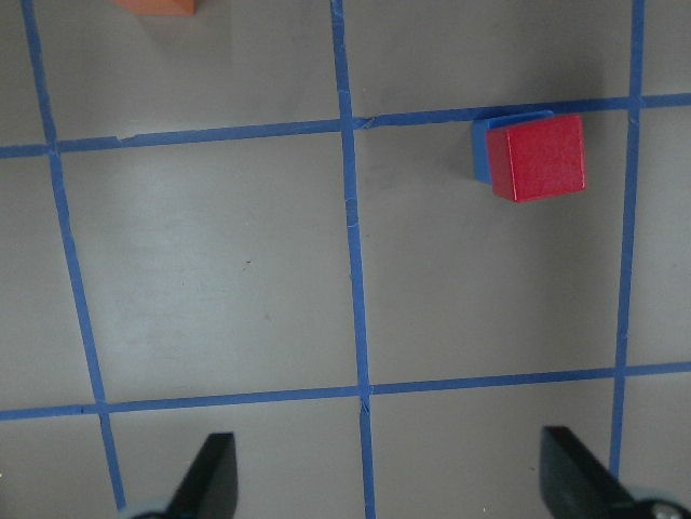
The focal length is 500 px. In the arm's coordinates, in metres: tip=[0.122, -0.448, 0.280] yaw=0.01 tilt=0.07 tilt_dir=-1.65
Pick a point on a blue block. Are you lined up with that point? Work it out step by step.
Blue block: at (478, 132)
Where the gripper would land: (364, 273)
Offset right in the picture ≈ 0.090 m
Offset up in the picture ≈ 0.118 m
Picture right, in the arm's axes = (cos(yaw), sin(yaw)) = (cos(0.01), sin(0.01)) = (1.000, 0.010)
Picture up, in the arm's axes = (-sin(yaw), cos(yaw)) = (-0.010, 1.000)
Move = offset right × picture right + offset up × picture up = 0.090 × (1.000, 0.010) + 0.118 × (-0.010, 1.000) = (0.089, 0.119) m
Goal = tip + move = (0.122, -0.448) + (0.089, 0.119) = (0.211, -0.329) m
Length of the move = √(0.089² + 0.119²) = 0.149 m
Lined up (within 0.02 m)? 0.149 ≥ 0.02, so no
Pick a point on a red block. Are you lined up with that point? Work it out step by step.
Red block: at (536, 156)
Where the gripper would land: (364, 273)
Offset right in the picture ≈ 0.111 m
Offset up in the picture ≈ 0.096 m
Picture right, in the arm's axes = (cos(yaw), sin(yaw)) = (cos(0.01), sin(0.01)) = (1.000, 0.010)
Picture up, in the arm's axes = (-sin(yaw), cos(yaw)) = (-0.010, 1.000)
Move = offset right × picture right + offset up × picture up = 0.111 × (1.000, 0.010) + 0.096 × (-0.010, 1.000) = (0.110, 0.097) m
Goal = tip + move = (0.122, -0.448) + (0.110, 0.097) = (0.232, -0.351) m
Length of the move = √(0.110² + 0.097²) = 0.147 m
Lined up (within 0.02 m)? 0.147 ≥ 0.02, so no
